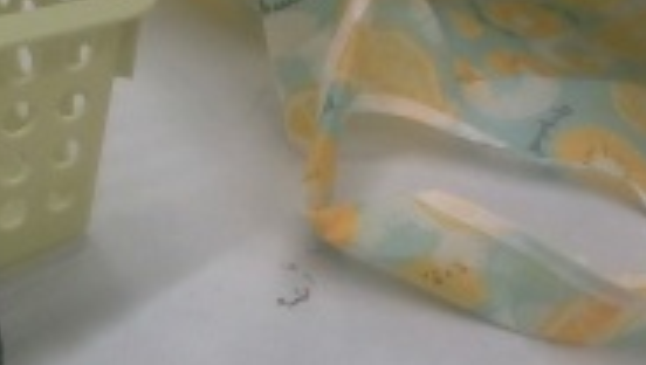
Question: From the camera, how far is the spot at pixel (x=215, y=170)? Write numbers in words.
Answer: twenty-seven centimetres

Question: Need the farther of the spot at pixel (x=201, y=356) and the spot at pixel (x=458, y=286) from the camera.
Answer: the spot at pixel (x=458, y=286)

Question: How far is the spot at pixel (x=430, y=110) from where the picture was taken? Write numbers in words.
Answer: thirty-two centimetres

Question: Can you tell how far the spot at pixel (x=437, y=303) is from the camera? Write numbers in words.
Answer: twenty-four centimetres

